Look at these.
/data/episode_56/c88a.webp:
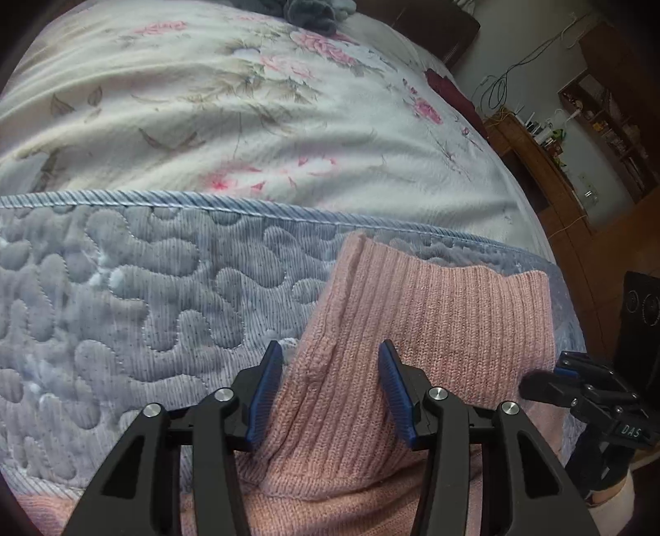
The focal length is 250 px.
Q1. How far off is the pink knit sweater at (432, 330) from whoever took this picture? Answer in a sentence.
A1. The camera is separated from the pink knit sweater at (432, 330) by 12.4cm.

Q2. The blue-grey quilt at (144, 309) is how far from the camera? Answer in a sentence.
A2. The estimated depth of the blue-grey quilt at (144, 309) from the camera is 9.1cm.

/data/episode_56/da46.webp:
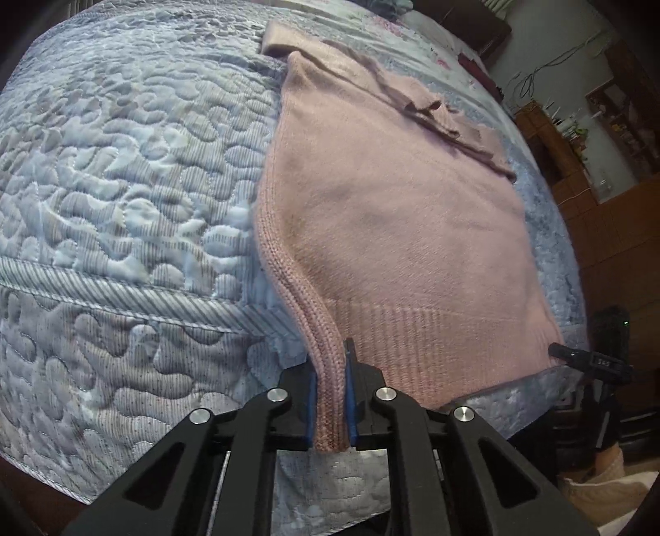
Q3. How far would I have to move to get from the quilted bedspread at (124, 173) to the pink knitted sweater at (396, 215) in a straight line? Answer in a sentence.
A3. The quilted bedspread at (124, 173) and the pink knitted sweater at (396, 215) sit about 19.7cm from each other.

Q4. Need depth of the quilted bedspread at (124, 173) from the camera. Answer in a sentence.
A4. In camera coordinates, the quilted bedspread at (124, 173) has a depth of 10.1cm.

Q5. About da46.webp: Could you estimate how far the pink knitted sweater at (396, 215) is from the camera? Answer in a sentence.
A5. The depth of the pink knitted sweater at (396, 215) is 19.4cm.

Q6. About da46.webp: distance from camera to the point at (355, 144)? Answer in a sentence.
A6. From the lens, the point at (355, 144) is about 20.1cm away.

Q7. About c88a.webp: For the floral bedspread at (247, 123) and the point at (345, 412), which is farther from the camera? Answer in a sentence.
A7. Between the point at (345, 412) and the floral bedspread at (247, 123), the one that lies farther from the camera is the floral bedspread at (247, 123).

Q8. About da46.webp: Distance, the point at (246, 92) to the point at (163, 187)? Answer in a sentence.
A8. The distance separating the point at (246, 92) and the point at (163, 187) is roughly 12.6cm.

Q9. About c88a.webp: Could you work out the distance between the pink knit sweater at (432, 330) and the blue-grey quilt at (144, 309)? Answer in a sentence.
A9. In the real scene, the pink knit sweater at (432, 330) and the blue-grey quilt at (144, 309) are separated by 14.1cm, point to point.

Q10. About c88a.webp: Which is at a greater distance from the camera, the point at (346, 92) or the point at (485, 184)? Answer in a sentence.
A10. Between the point at (346, 92) and the point at (485, 184), the one lying at greater depth is the point at (485, 184).

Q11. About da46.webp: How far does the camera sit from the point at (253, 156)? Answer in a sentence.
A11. The z-distance from the camera to the point at (253, 156) is 15.7cm.

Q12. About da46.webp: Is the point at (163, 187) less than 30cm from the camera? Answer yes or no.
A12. yes

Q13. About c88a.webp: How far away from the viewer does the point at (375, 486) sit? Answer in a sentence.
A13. The estimated depth of the point at (375, 486) from the camera is 9.6cm.

